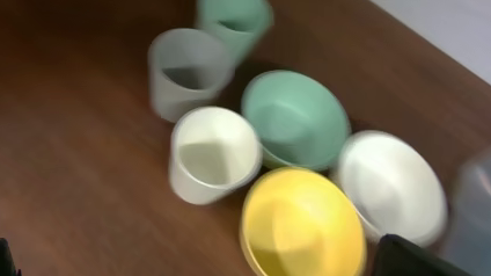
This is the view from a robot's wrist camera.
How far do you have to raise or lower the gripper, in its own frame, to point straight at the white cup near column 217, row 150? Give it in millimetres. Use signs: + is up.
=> -120
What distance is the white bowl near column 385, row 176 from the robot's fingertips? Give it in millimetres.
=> 417
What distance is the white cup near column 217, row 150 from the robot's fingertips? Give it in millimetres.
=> 289
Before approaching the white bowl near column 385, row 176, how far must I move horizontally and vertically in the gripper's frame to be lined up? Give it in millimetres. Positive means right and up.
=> 222, -181
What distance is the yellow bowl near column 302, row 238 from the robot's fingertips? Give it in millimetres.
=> 324
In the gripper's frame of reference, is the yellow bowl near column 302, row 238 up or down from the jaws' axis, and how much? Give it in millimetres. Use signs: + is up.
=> -205
